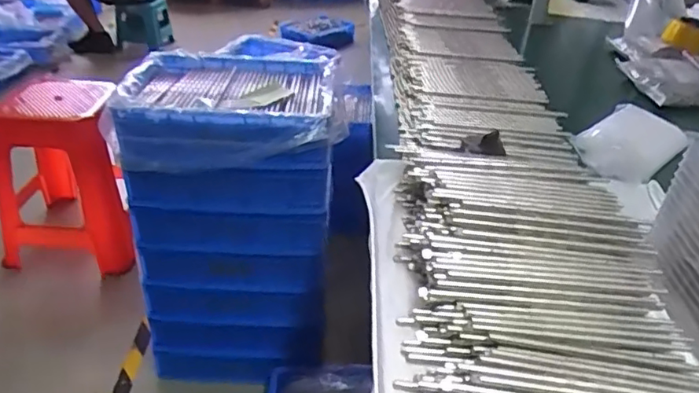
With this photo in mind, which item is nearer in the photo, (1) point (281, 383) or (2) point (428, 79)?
(2) point (428, 79)

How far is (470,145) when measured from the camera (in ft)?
2.63

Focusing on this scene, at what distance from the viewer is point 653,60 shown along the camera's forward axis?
124.6 cm

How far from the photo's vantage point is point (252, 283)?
4.188ft

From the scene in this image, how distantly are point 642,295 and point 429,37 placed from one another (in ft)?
2.45

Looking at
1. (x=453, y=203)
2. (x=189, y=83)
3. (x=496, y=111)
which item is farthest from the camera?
(x=189, y=83)

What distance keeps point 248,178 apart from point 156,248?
0.26 meters

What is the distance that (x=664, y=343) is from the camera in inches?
22.10

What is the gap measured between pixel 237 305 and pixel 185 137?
435 mm

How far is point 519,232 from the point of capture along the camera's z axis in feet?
2.06

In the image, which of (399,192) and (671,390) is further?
(399,192)

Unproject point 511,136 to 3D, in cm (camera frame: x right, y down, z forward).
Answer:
(24.1, -9.0, 86.9)

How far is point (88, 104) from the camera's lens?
1660 millimetres

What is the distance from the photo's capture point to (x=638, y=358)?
54.5 cm

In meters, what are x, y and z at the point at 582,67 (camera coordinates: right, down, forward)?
(0.742, -0.410, 1.862)

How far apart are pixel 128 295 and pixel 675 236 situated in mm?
1505

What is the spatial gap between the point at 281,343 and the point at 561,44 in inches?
48.63

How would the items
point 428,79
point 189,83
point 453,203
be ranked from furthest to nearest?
1. point 189,83
2. point 428,79
3. point 453,203

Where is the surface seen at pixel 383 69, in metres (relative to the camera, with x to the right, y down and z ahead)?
(0.070, -0.264, 1.208)

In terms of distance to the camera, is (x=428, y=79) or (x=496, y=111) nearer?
(x=496, y=111)

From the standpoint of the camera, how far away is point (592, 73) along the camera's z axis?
6.098 feet

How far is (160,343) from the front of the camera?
4.651 feet

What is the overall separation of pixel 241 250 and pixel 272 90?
0.34m
